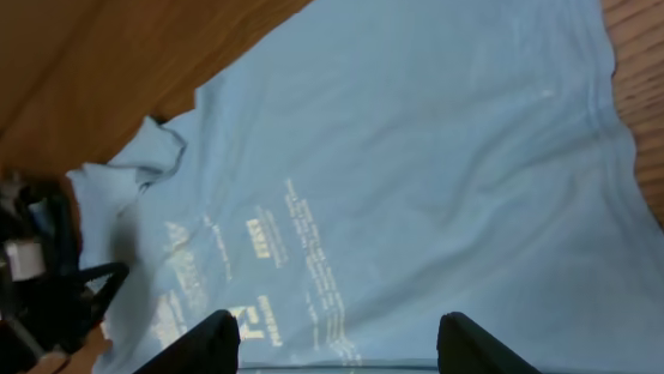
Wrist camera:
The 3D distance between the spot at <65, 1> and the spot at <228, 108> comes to 277 mm.
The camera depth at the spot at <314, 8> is 330 mm.
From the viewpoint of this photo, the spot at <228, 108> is 401 mm away.
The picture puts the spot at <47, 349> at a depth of 413 mm.
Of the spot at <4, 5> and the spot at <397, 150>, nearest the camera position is the spot at <397, 150>.
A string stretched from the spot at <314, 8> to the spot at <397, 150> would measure 141 mm.
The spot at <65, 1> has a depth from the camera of 479 mm.
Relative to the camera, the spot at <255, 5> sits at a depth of 363 mm.
